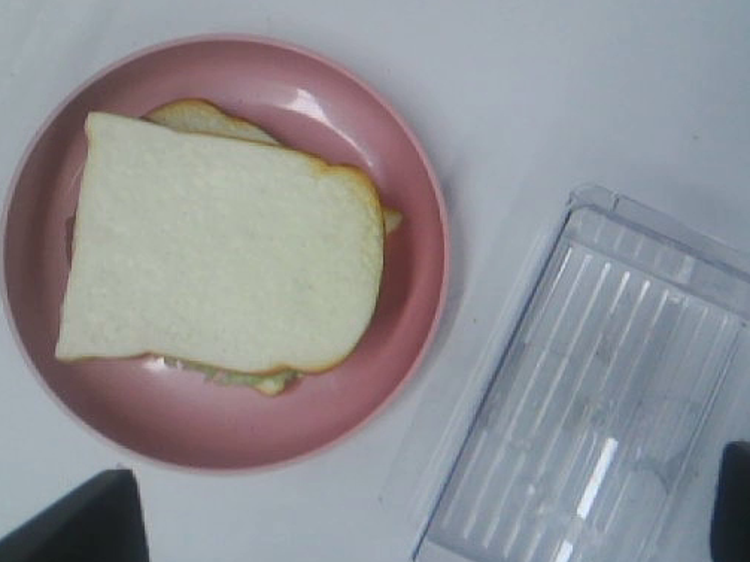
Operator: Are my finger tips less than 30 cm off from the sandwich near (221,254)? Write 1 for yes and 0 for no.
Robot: 1
